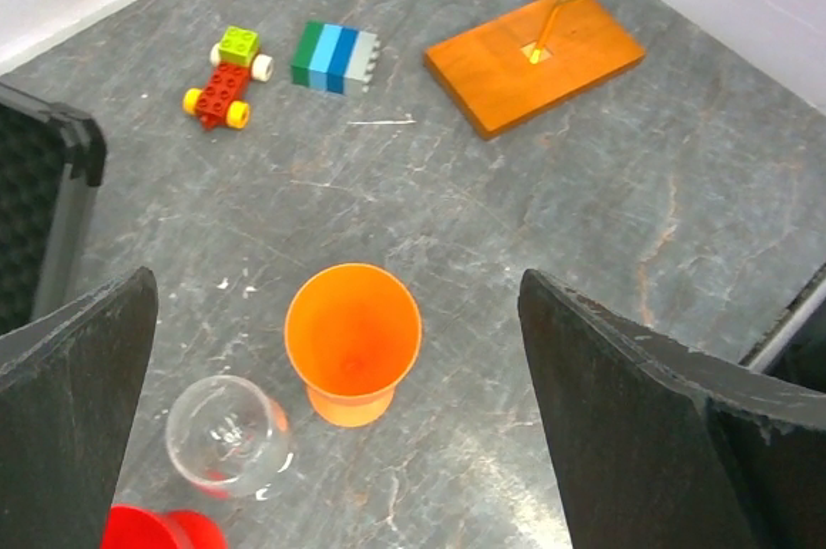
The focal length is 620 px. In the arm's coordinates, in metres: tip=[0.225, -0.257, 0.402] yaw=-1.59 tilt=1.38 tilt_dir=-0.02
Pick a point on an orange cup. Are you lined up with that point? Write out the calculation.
Orange cup: at (353, 322)
Where the gripper would land if lowered straight down: (340, 465)
Offset right in the picture ≈ 0.009 m
Offset up in the picture ≈ 0.085 m
Picture right, in the arm's axes = (cos(yaw), sin(yaw)) = (cos(-1.59), sin(-1.59)) = (-0.019, -1.000)
Picture up, in the arm's axes = (-sin(yaw), cos(yaw)) = (1.000, -0.019)
Move = offset right · picture right + offset up · picture up = 0.009 · (-0.019, -1.000) + 0.085 · (1.000, -0.019) = (0.085, -0.011) m
Target = tip + move = (0.225, -0.257) + (0.085, -0.011) = (0.310, -0.268) m
Distance to move = √(0.085² + (-0.011)²) = 0.086 m
Lined up (within 0.02 m)? 0.086 ≥ 0.02, so no
